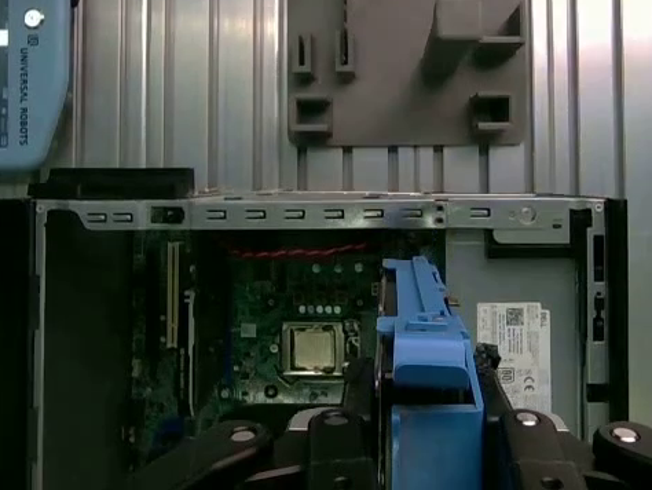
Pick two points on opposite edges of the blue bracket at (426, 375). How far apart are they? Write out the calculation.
Actual size ≈ 2.0 cm
Edge pixels: (394, 379), (475, 371)
Size in pixels = sqrt((475 - 394)^2 + (379 - 371)^2) = 81 px
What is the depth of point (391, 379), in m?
0.13
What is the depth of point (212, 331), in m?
0.42
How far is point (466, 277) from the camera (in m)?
0.32
